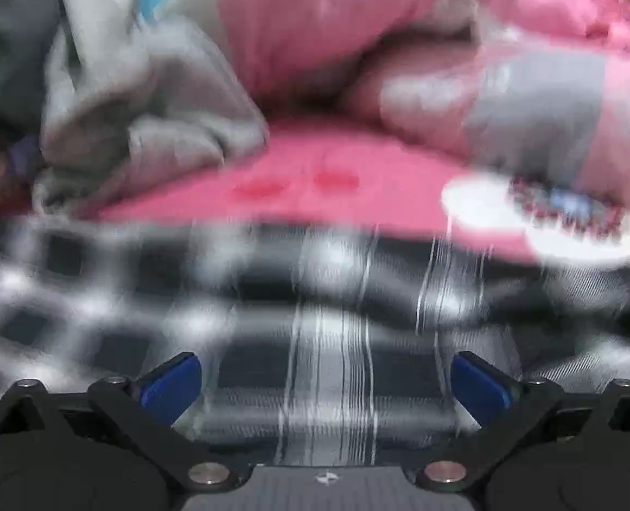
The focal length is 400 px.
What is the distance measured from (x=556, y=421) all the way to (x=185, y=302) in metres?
0.17

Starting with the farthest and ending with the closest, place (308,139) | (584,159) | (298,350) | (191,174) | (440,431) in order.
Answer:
1. (308,139)
2. (191,174)
3. (584,159)
4. (298,350)
5. (440,431)

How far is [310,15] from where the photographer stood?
381mm

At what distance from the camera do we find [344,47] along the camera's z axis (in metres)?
0.42

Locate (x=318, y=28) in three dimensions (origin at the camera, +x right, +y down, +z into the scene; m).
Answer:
(0.002, -0.247, 0.393)

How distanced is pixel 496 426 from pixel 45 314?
0.690ft

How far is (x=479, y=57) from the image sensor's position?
16.12 inches

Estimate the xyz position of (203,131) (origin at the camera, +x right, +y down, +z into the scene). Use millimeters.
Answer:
(-110, -121, 376)

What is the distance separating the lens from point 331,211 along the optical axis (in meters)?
0.31

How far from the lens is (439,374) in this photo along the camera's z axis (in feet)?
0.49

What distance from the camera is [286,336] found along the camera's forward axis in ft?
0.56

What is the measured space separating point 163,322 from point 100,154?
228mm

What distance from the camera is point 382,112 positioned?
44.2 centimetres

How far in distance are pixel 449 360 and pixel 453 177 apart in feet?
0.82

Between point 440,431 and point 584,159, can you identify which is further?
point 584,159

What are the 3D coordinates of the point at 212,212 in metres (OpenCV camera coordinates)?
(-0.080, -0.034, 0.311)

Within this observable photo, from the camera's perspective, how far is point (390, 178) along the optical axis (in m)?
0.36

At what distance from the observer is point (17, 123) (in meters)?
0.27

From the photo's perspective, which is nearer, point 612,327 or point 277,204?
point 612,327

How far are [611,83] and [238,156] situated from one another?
14.92 inches

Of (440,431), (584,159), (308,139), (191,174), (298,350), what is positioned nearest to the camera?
(440,431)

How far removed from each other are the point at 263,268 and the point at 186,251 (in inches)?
1.82

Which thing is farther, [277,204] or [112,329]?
[277,204]
